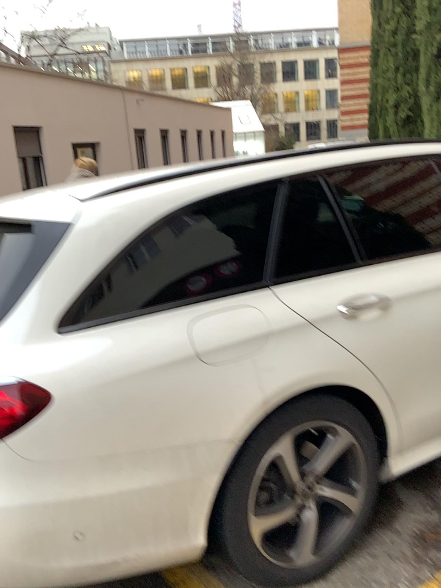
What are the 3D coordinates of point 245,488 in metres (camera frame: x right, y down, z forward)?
(0.08, 0.60, 1.78)

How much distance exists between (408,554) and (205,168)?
1545mm

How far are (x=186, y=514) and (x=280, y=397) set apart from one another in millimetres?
442

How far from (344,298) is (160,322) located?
66 cm

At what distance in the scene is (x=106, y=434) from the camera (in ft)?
5.14

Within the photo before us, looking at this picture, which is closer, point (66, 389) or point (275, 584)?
point (66, 389)

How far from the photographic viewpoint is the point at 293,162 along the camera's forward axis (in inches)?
83.1

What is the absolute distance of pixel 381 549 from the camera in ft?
6.84

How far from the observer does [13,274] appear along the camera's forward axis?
1.67 m

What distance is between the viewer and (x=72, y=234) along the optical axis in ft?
5.60

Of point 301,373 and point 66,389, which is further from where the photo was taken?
point 301,373

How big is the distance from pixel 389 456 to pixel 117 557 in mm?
1051

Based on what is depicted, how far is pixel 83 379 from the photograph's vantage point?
61.1 inches

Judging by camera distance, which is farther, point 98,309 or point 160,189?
point 160,189

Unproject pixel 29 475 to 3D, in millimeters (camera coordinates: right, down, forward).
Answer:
(-499, 472, 1508)

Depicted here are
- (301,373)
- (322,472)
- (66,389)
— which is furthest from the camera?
(322,472)

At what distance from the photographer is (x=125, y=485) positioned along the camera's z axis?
1593 mm

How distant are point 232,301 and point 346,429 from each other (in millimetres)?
623

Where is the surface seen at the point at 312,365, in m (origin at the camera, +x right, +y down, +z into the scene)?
(0.30, 0.23, 1.84)

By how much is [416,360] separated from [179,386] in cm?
94

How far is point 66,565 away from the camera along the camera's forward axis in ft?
5.23

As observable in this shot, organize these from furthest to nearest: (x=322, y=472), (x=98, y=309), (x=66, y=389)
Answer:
1. (x=322, y=472)
2. (x=98, y=309)
3. (x=66, y=389)

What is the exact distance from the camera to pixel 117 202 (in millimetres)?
1803
